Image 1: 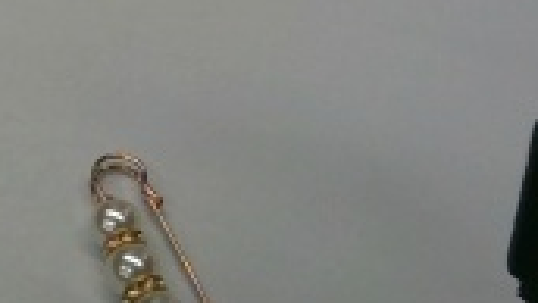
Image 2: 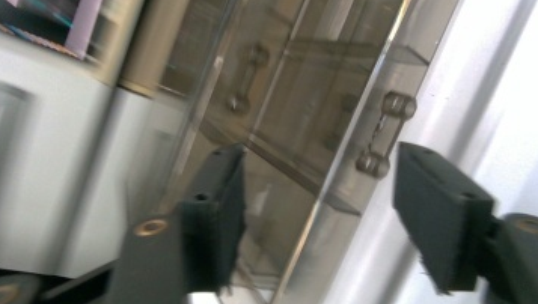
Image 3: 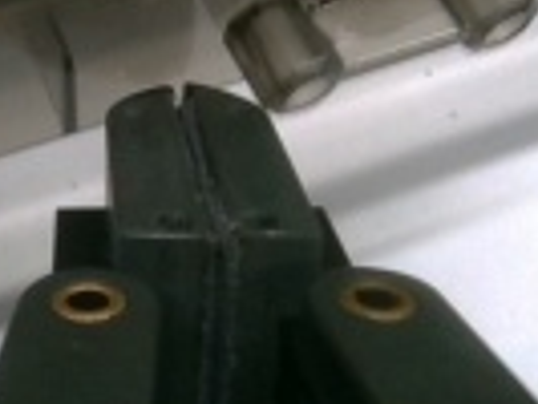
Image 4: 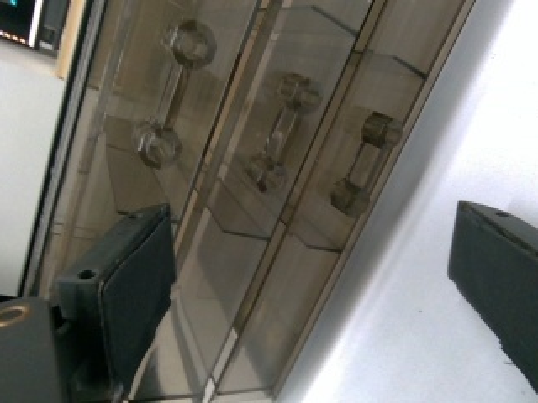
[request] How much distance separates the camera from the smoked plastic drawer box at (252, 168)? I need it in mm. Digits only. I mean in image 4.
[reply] 113
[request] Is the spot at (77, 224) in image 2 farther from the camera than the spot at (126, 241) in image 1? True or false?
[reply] true
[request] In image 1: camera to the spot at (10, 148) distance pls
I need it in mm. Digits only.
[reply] 172
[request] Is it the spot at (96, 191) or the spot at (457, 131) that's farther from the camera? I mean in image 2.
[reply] spot at (96, 191)
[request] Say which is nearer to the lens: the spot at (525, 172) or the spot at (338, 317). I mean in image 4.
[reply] spot at (525, 172)
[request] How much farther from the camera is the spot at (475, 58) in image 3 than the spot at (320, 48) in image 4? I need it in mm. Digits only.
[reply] 62
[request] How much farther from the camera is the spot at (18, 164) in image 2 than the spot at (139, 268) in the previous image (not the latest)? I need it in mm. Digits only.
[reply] 976
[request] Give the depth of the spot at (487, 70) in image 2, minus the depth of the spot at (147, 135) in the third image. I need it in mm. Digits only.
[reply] 54
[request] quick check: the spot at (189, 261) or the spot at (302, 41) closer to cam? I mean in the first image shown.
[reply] spot at (189, 261)
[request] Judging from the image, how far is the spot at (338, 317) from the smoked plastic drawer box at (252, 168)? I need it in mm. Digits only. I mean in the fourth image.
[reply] 73
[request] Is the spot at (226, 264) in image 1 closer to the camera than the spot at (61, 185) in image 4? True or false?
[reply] false
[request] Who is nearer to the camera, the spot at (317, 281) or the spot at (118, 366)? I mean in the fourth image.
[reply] spot at (118, 366)
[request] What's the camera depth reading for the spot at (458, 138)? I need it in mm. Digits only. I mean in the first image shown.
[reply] 198
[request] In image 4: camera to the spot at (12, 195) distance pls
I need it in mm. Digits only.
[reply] 1034
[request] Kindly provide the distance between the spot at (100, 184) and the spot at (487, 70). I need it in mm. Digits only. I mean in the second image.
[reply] 1215
